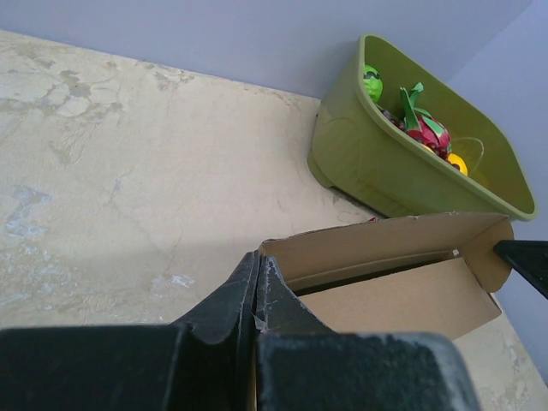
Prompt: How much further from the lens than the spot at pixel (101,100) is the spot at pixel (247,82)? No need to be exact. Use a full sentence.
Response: The spot at pixel (247,82) is farther from the camera than the spot at pixel (101,100) by 0.18m.

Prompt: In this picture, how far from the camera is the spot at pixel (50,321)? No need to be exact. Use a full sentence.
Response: From where the picture was taken, the spot at pixel (50,321) is about 0.29m away.

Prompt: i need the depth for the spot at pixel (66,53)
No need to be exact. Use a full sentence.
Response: The picture puts the spot at pixel (66,53) at a depth of 0.45m.

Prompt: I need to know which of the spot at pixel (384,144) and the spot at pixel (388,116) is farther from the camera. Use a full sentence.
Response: Comparing the spot at pixel (388,116) and the spot at pixel (384,144), the more distant object is the spot at pixel (388,116).

